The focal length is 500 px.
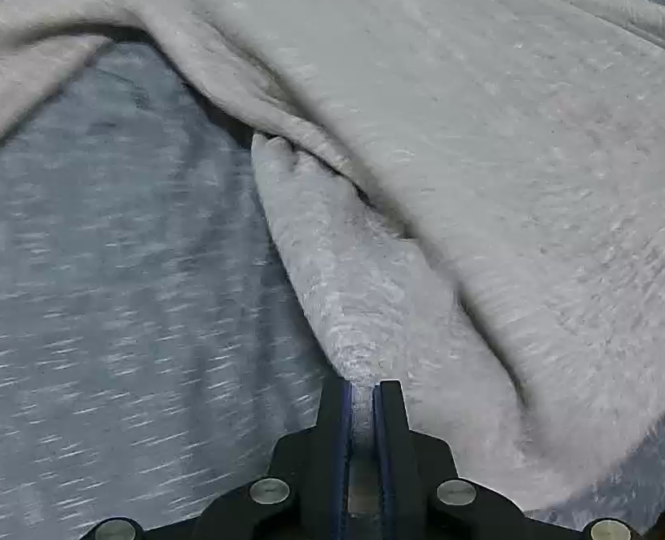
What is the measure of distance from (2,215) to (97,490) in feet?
0.532

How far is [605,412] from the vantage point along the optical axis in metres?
0.171

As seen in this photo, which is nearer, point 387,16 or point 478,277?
point 478,277

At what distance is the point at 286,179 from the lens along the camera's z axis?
0.227 metres

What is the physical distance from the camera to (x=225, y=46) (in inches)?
11.02

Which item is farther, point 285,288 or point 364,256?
point 285,288

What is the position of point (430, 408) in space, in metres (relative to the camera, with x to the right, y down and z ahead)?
(0.033, 0.047, 0.164)

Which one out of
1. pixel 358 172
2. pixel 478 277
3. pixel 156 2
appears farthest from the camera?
pixel 156 2

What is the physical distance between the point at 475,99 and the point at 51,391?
0.264 m

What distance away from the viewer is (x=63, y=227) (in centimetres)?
24.8

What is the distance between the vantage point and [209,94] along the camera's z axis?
0.877ft

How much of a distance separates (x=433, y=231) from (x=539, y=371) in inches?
2.70

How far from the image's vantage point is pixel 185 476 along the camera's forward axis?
20.6cm

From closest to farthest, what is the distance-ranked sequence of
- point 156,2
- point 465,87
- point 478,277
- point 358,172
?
point 478,277, point 358,172, point 465,87, point 156,2

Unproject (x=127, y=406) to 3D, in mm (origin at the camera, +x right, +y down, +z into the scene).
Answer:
(-96, 64, 215)

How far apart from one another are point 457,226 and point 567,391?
0.079 meters

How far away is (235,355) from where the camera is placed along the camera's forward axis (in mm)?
234

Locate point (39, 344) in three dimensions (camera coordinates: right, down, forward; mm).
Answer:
(-147, 38, 219)

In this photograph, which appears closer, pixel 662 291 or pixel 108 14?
pixel 662 291

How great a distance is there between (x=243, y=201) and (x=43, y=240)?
0.378 ft

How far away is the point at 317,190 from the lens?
0.214m

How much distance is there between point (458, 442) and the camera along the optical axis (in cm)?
16.3
